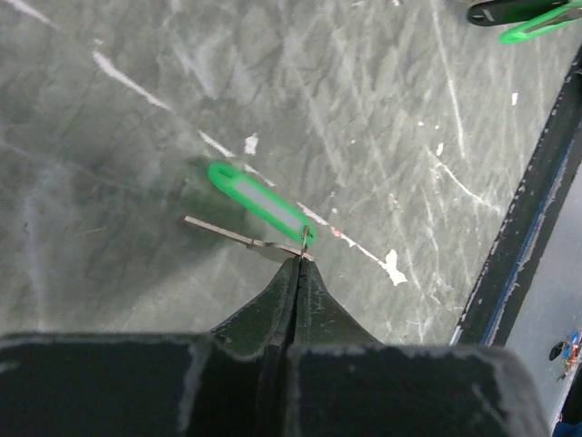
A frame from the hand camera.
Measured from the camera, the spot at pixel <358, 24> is 18.5 centimetres away.
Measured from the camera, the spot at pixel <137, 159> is 13.9 centimetres away.
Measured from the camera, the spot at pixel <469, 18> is 23.7 centimetres away.
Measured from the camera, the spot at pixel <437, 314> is 29.8 centimetres away.
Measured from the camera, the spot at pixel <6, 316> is 12.6 centimetres away.
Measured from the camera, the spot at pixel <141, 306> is 15.1 centimetres away.
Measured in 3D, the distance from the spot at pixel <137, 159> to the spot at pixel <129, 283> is 4.5 centimetres.
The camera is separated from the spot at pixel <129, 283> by 14.7 centimetres.
